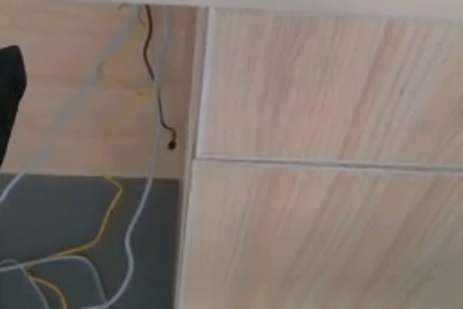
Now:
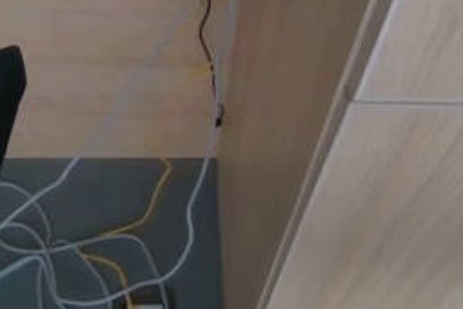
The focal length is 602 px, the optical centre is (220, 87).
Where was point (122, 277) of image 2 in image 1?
[63, 301]
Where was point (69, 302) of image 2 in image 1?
out of view
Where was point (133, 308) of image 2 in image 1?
out of view
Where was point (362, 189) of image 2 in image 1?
[231, 246]
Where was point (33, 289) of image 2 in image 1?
out of view
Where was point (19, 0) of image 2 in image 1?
out of view
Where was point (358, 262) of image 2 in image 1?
out of view
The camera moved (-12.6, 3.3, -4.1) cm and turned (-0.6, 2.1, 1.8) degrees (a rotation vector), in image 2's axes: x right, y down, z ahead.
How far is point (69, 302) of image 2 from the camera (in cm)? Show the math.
Match in image 1: out of view, so can't triangulate
Depth by eye ≈ 114.0 cm
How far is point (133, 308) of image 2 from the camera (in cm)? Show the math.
Match in image 1: out of view, so can't triangulate
Depth by eye ≈ 114.0 cm
